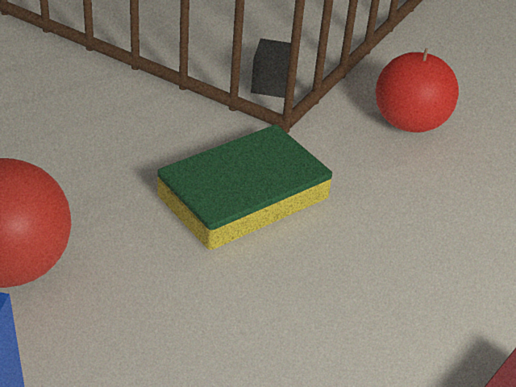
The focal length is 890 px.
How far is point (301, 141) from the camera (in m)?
0.698
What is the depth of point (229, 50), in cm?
79.2
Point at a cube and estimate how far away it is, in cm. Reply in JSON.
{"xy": [270, 68], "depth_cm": 72.5}
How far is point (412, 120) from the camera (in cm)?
68.7
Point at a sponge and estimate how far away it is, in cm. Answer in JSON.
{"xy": [243, 185], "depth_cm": 61.3}
